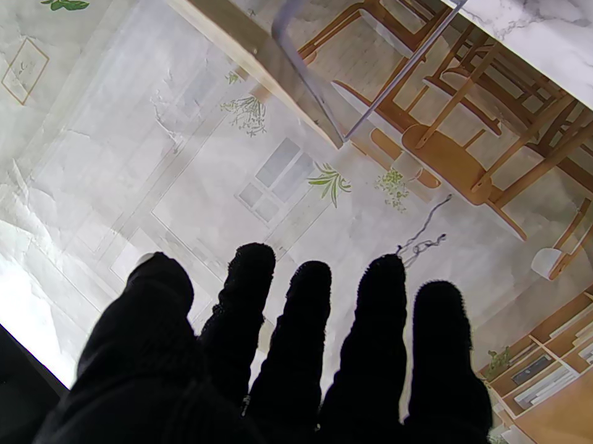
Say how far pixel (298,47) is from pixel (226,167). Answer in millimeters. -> Roughly 258 mm in a straight line.
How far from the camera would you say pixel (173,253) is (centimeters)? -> Roughly 67.8 cm.
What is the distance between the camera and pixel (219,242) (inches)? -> 26.1 in from the camera.
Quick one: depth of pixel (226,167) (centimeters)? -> Roughly 65.9 cm.
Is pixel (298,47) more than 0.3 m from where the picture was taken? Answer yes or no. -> Yes.
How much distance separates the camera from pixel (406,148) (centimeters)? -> The depth is 61.5 cm.
